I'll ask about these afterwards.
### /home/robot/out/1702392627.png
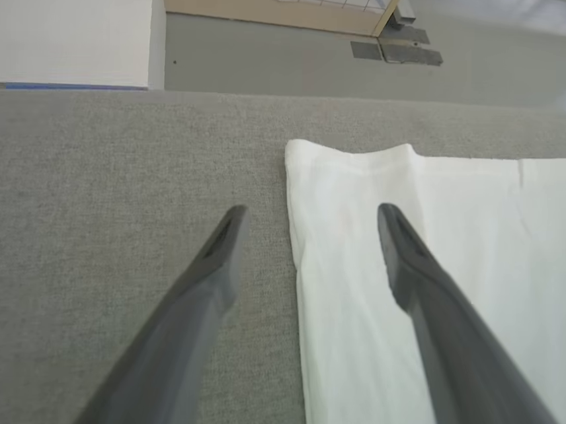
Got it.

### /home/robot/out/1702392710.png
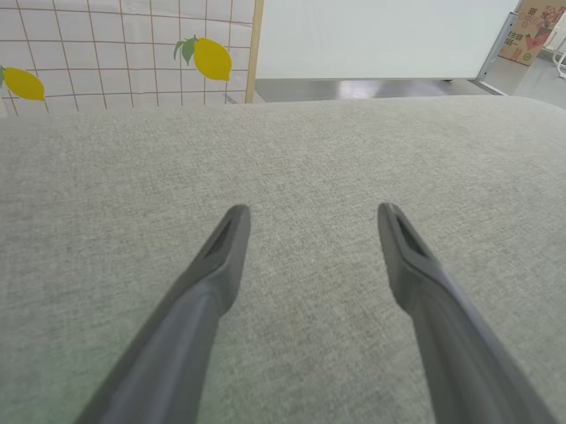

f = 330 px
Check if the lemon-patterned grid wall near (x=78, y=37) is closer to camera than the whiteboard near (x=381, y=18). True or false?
True.
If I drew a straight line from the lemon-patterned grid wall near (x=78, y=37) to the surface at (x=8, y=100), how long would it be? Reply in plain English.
Straight-line distance, the lemon-patterned grid wall near (x=78, y=37) to the surface at (x=8, y=100): 0.160 metres.
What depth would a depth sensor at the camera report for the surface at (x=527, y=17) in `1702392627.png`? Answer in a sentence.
The estimated depth of the surface at (x=527, y=17) in `1702392627.png` from the camera is 0.888 metres.
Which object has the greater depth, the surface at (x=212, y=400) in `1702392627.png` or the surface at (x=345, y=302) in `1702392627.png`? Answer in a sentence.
In terms of distance to the camera, between the surface at (x=212, y=400) in `1702392627.png` and the surface at (x=345, y=302) in `1702392627.png` the larger belongs to the surface at (x=345, y=302) in `1702392627.png`.
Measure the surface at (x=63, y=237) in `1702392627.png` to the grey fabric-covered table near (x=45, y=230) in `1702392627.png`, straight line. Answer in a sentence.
distance from the surface at (x=63, y=237) in `1702392627.png` to the grey fabric-covered table near (x=45, y=230) in `1702392627.png` is roughly 0.009 metres
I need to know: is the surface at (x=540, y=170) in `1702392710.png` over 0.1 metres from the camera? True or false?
True.
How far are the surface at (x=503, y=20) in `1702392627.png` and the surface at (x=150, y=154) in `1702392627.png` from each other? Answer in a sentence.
The distance from the surface at (x=503, y=20) in `1702392627.png` to the surface at (x=150, y=154) in `1702392627.png` is 1.102 metres.
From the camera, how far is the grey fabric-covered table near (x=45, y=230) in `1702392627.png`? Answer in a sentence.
The estimated depth of the grey fabric-covered table near (x=45, y=230) in `1702392627.png` from the camera is 0.147 metres.
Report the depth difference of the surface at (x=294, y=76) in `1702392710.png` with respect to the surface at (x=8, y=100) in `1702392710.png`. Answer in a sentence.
The distance from the camera to the surface at (x=294, y=76) in `1702392710.png` exceeds that to the surface at (x=8, y=100) in `1702392710.png` by 0.396 metres.
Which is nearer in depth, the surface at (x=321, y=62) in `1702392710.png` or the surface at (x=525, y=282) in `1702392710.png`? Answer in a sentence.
Of the surface at (x=321, y=62) in `1702392710.png` and the surface at (x=525, y=282) in `1702392710.png`, the one in front from the camera's view is the surface at (x=525, y=282) in `1702392710.png`.
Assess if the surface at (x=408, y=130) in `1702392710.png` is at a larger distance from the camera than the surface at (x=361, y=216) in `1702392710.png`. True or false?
True.
